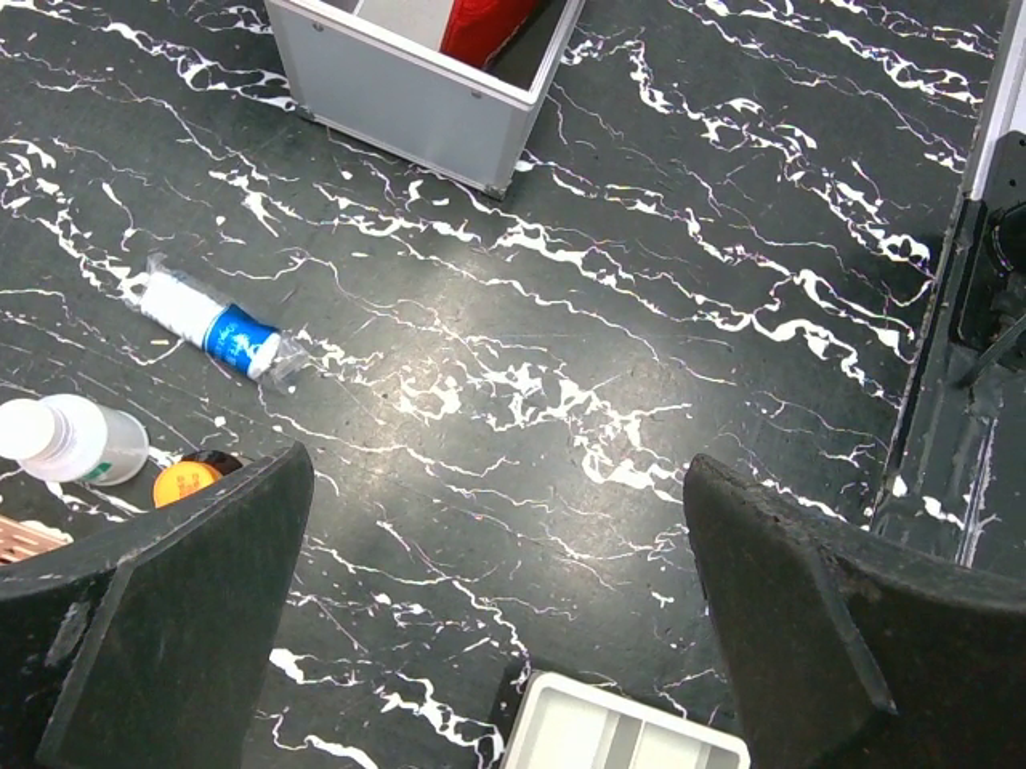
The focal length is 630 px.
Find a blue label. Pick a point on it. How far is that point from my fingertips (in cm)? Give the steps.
Where the fingertips would meet: at (493, 469), depth ≈ 14.9 cm
Blue label: at (233, 340), depth ≈ 38.1 cm
Forward = object depth - fingertip depth = 38.1 - 14.9 = 23.2 cm
Right of the fingertips ≈ -16.1 cm
Down from the fingertips ≈ -4.8 cm
Distance = √(forward² + right² + down²) = √(23.2² + (-16.1)² + (-4.8)²) = 28.6 cm
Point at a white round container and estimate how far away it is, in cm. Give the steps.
Position in the image: (66, 439)
Edge pixels: (70, 481), (76, 396)
Apparent size = √((76 - 70)² + (481 - 396)²) = 85 px
Real size ≈ 4.4 cm
Depth = focal length · real size / apparent size = 630 · 4.4 / 85 = 32.6 cm
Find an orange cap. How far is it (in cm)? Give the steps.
Position in the image: (180, 479)
Edge pixels: (154, 493), (209, 465)
Apparent size = √((209 - 154)² + (493 - 465)²) = 62 px
Real size ≈ 2.8 cm
Depth = focal length · real size / apparent size = 630 · 2.8 / 62 = 28.5 cm
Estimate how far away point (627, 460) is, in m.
0.435
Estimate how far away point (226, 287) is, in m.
0.415
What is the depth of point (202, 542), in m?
0.097
